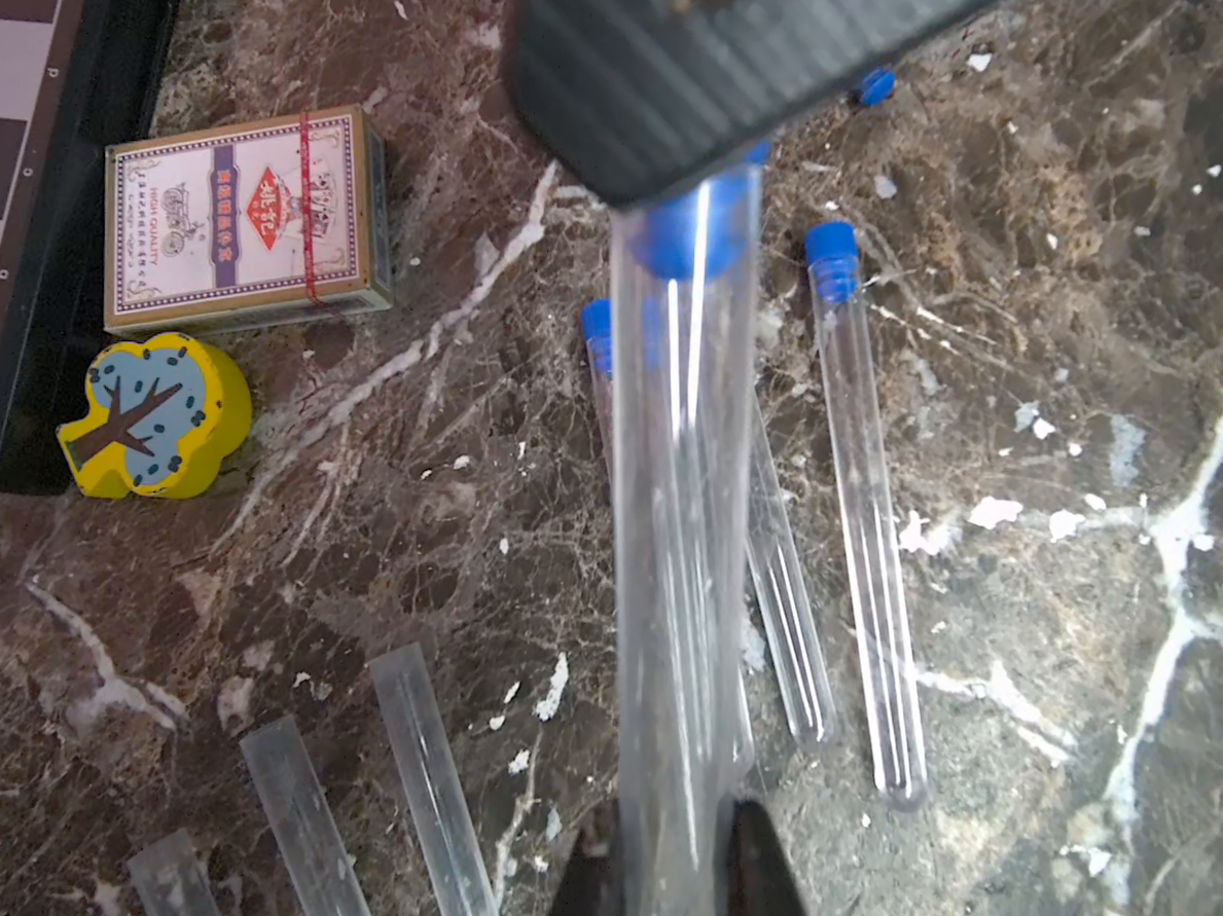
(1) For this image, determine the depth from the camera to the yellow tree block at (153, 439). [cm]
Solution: Around 21.9 cm.
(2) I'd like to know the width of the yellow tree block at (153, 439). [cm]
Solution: Something like 5.0 cm.
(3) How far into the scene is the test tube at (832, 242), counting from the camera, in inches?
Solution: About 8.3 in.
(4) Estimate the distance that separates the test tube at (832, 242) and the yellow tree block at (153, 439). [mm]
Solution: I get 219 mm.
